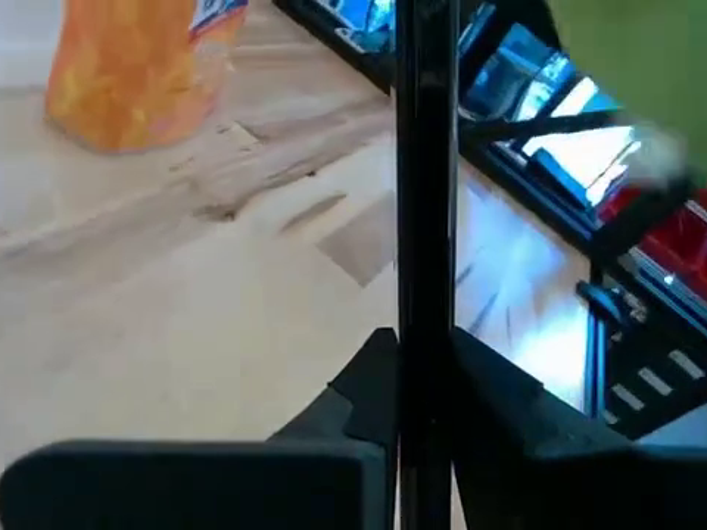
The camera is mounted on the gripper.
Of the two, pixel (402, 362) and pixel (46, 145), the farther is pixel (46, 145).
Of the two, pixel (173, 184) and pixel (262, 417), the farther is pixel (173, 184).
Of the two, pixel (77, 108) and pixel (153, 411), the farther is pixel (77, 108).
